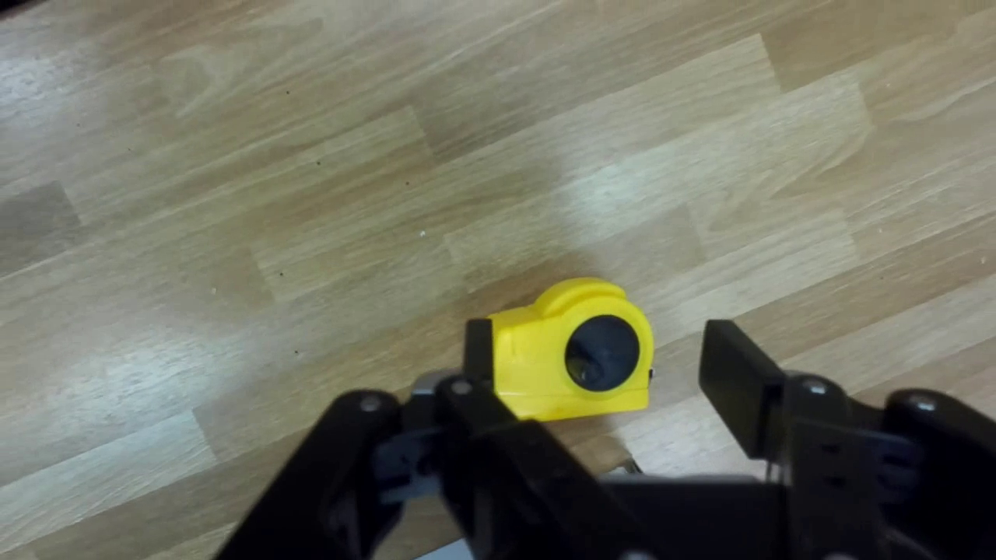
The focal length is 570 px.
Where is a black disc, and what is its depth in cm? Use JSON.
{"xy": [603, 343], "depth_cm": 18.8}
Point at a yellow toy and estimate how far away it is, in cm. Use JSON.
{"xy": [572, 341], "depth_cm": 18.8}
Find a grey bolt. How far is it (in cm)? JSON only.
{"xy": [371, 401], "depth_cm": 11.4}
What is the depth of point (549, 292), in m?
0.205
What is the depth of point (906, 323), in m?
0.244
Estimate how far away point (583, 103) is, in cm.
22.7
